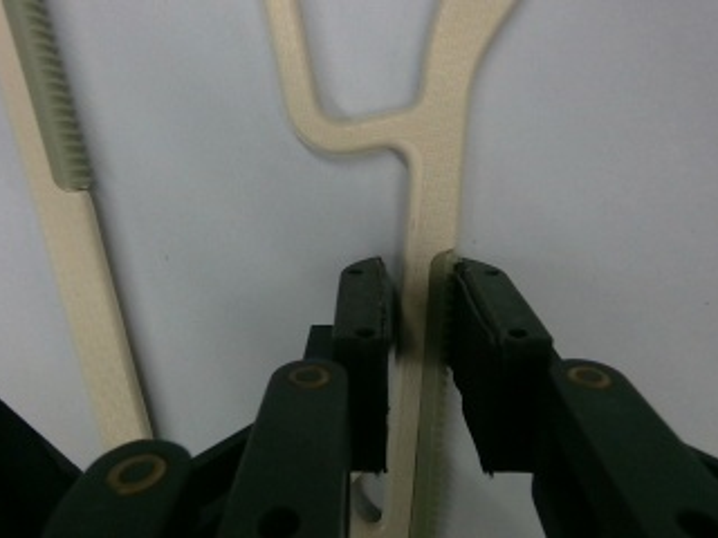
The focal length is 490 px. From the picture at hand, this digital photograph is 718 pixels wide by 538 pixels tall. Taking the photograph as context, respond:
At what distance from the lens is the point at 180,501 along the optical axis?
0.05 m

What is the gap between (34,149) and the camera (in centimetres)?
10.2

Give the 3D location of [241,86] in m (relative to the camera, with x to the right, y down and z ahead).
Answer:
(-0.024, -0.037, 0.100)

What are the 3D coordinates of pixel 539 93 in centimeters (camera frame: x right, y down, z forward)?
(3.7, -3.6, 9.7)

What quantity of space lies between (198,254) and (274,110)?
35mm

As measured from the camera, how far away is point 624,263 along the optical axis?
0.339 ft

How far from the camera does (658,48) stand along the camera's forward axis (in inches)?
3.74

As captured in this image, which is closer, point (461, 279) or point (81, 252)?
point (461, 279)

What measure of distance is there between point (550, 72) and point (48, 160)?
10.4cm

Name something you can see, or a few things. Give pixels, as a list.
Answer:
- hanger (429, 169)

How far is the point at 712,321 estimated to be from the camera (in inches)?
4.12

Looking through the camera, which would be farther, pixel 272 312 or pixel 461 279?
pixel 272 312

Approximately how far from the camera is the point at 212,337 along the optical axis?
11.0cm

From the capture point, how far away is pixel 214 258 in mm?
107

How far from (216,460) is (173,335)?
0.172ft

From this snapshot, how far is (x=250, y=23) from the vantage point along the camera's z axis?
0.321ft
